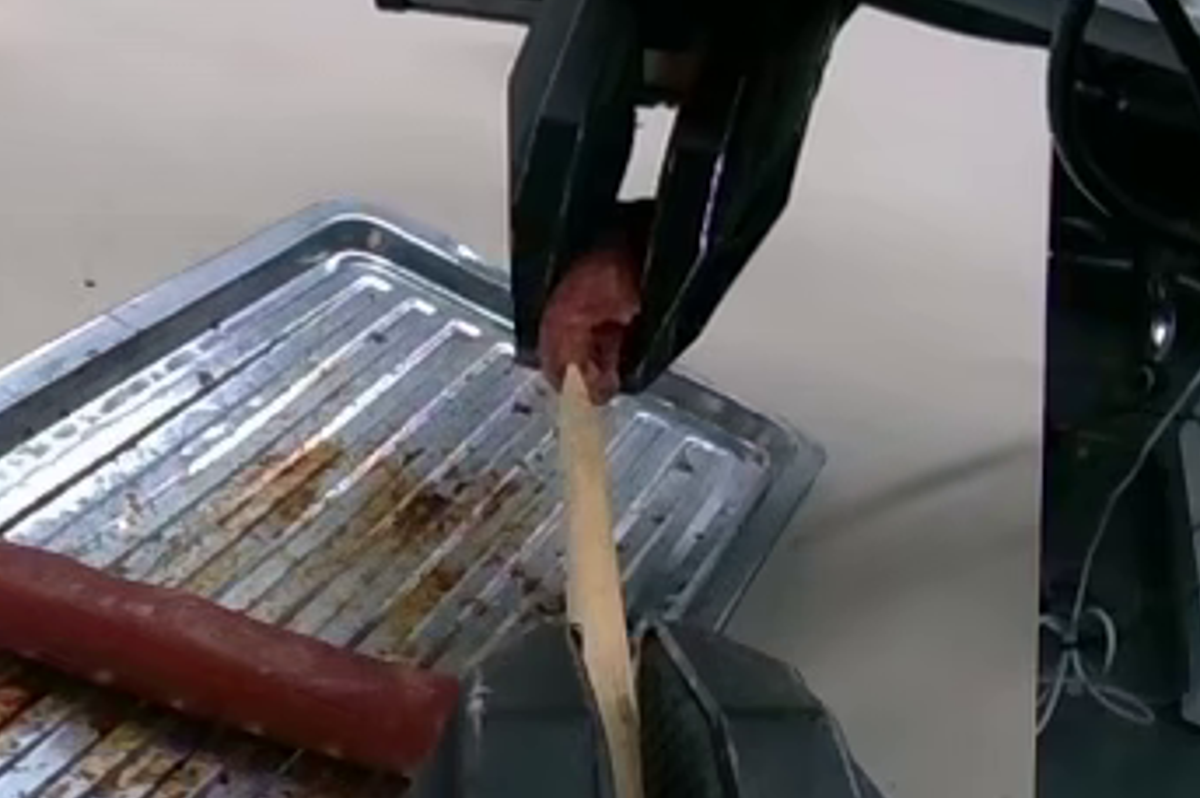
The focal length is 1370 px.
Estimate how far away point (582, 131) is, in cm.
19.3
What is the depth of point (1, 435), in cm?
24.9
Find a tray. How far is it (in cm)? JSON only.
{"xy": [299, 432], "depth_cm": 27.3}
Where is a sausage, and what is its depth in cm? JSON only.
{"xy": [190, 652], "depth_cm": 20.2}
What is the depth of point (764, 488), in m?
0.296
